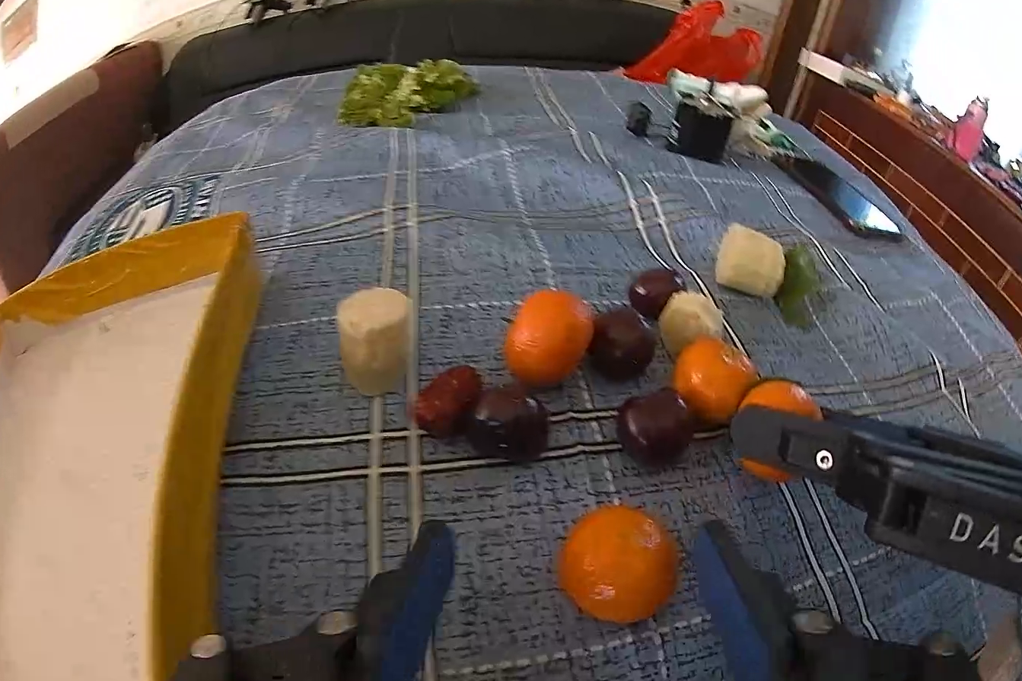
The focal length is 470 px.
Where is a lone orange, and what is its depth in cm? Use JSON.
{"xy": [619, 564], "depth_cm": 12.0}
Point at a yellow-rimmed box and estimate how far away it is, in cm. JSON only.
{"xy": [226, 259], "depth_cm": 15.3}
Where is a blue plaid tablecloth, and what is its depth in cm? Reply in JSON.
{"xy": [546, 182], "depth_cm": 28.5}
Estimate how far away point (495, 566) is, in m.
0.138
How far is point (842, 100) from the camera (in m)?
0.916
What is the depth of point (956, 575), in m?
0.153
